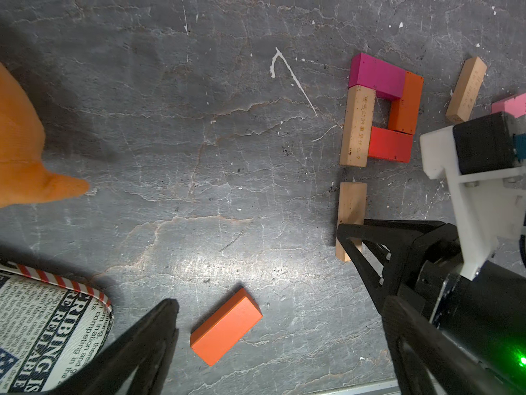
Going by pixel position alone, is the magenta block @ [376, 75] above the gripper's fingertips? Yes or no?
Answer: yes
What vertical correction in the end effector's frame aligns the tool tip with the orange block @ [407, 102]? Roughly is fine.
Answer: 58 mm up
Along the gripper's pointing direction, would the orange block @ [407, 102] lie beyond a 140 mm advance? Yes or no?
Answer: yes
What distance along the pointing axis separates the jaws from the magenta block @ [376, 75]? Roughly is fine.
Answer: 187 mm
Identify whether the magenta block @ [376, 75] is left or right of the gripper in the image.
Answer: right
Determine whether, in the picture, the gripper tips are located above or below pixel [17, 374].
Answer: above
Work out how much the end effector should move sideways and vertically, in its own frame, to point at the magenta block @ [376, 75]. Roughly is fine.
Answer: 97 mm right; 83 mm up
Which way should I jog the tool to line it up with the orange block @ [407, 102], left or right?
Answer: right
